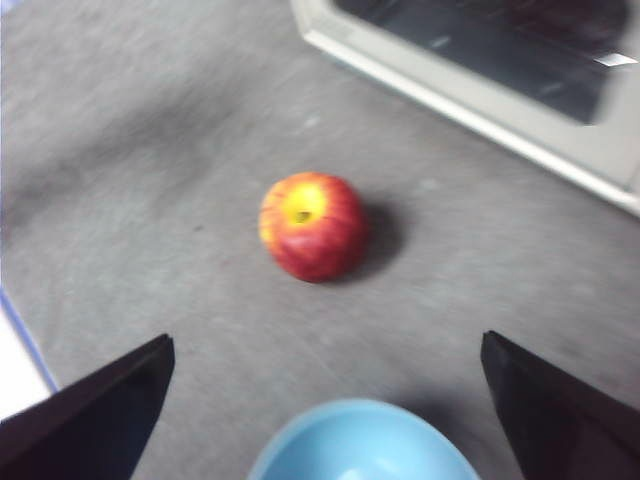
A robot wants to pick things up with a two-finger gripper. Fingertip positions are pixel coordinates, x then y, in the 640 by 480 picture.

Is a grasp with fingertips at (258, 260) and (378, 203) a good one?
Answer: Yes

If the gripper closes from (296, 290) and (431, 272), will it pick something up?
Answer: No

